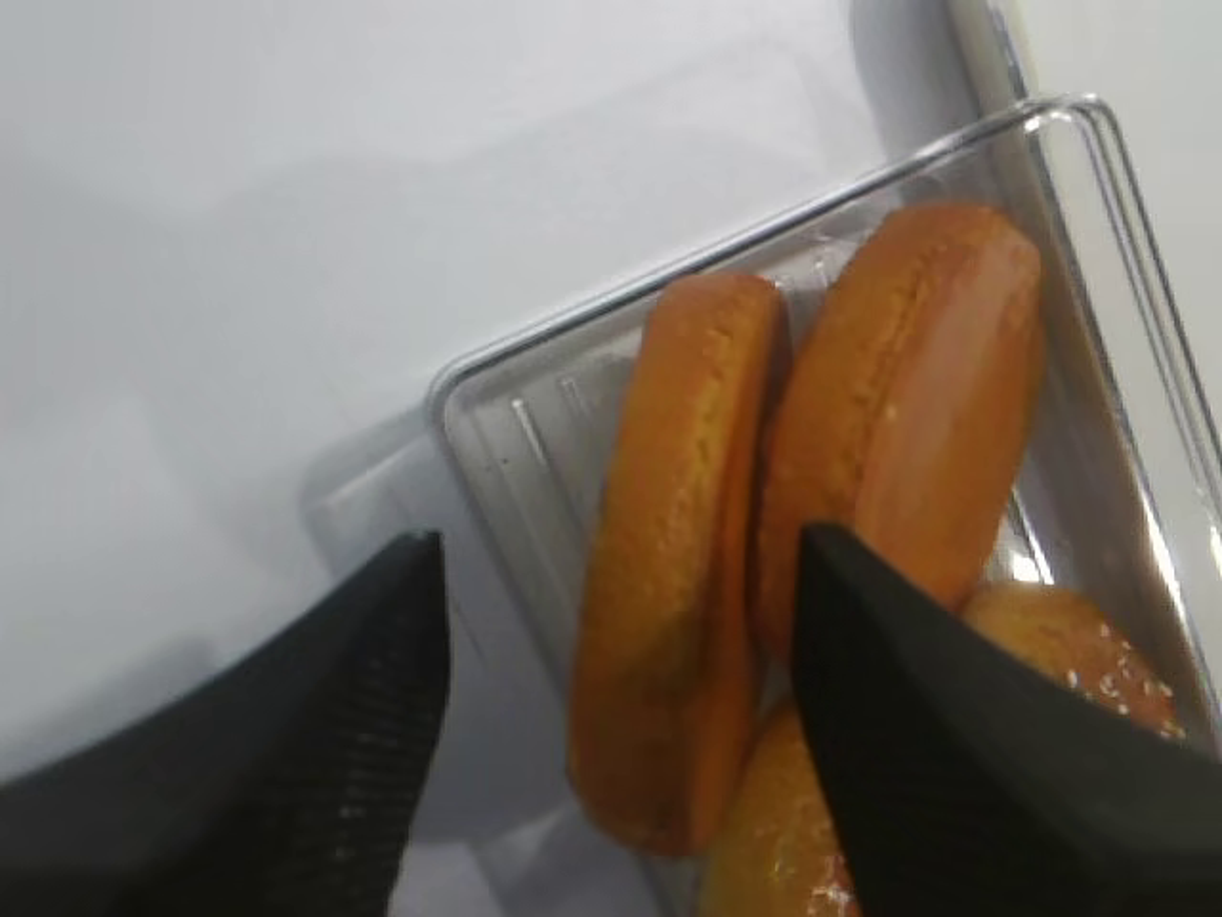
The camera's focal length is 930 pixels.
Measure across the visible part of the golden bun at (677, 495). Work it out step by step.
Real size ~ 8.5 cm
Edges: (651, 853), (694, 276)
Size in the image = sqrt((694 - 651)**2 + (853 - 276)**2) = 579 px
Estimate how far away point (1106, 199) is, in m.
0.224
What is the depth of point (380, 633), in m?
0.091
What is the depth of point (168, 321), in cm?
18.8
